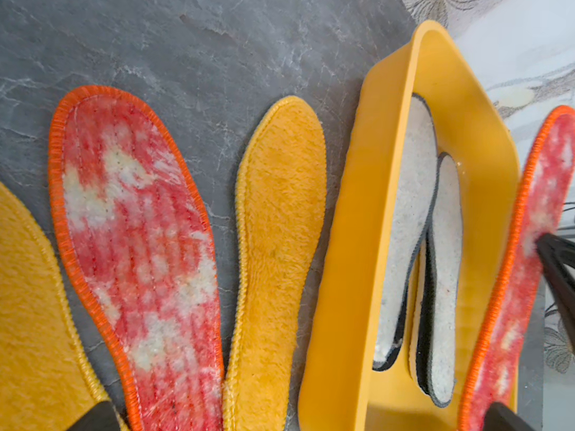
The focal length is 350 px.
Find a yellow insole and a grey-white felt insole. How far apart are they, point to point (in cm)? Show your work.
Yellow insole: at (283, 169), depth ≈ 25.3 cm
Grey-white felt insole: at (417, 176), depth ≈ 33.9 cm
Gap across the image ≈ 12.3 cm
Depth gap = 33.9 - 25.3 = 8.6 cm
Distance = sqrt(gap across the image^2 + depth gap^2) = sqrt(12.3^2 + 8.6^2) = 15.0 cm
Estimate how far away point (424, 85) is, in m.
0.36
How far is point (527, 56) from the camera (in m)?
0.47
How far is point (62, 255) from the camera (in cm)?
16.0
